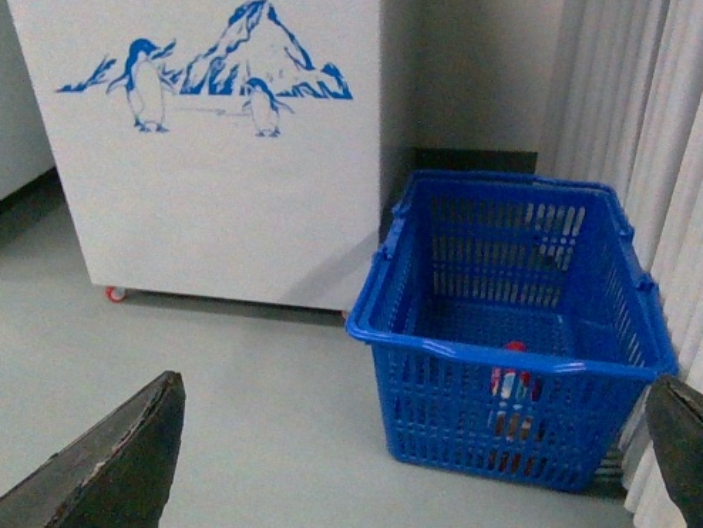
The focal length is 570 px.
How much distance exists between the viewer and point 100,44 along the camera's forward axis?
77.0cm

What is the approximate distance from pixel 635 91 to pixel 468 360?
0.424 m

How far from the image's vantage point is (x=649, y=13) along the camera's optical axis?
0.651m

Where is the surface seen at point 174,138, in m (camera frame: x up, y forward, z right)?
(0.181, 0.823, -0.255)

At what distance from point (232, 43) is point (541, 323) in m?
0.664

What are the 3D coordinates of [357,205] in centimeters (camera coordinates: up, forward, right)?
(8.5, 82.8, 1.0)

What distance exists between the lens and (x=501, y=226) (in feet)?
3.034

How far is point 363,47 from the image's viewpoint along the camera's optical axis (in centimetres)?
70.9

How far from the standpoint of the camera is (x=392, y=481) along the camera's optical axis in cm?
73.6

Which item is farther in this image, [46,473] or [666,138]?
[666,138]

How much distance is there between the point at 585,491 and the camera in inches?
27.99

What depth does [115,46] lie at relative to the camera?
30.21 inches

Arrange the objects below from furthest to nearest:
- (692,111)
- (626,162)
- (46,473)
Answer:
(626,162), (692,111), (46,473)

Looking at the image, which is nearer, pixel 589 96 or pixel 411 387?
pixel 411 387

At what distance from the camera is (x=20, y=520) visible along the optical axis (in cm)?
6.7

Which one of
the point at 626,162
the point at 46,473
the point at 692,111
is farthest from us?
the point at 626,162

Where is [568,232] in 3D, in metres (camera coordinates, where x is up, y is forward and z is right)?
(0.050, 0.901, 0.349)

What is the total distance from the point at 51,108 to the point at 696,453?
0.933m

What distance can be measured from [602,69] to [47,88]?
0.817m

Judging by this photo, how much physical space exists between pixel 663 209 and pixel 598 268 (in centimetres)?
18.6

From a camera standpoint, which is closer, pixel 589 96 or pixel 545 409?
pixel 545 409

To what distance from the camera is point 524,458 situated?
690mm

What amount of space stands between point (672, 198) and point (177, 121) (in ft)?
2.119
